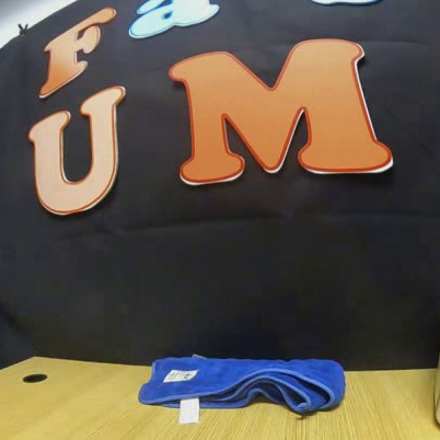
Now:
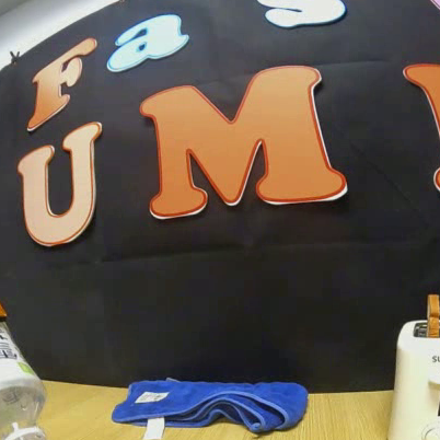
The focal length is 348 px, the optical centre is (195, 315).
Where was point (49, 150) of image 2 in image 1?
[65, 116]
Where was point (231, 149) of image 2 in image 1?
[271, 116]
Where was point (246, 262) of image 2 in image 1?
[285, 232]
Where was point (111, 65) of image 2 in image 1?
[133, 32]
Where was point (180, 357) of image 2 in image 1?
[208, 332]
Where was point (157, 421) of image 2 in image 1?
[191, 402]
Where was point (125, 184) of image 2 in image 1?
[151, 149]
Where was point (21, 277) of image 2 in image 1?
[31, 248]
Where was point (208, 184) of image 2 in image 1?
[246, 150]
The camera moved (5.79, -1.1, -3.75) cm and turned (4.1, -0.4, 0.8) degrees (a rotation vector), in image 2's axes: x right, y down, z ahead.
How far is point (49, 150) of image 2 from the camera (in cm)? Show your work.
Match in image 1: (65, 116)
Lens distortion: too large to triangulate
Depth by eye ≈ 72.9 cm
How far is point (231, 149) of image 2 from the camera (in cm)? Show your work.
Match in image 1: (271, 116)
Lens distortion: too large to triangulate
Depth by eye ≈ 52.8 cm
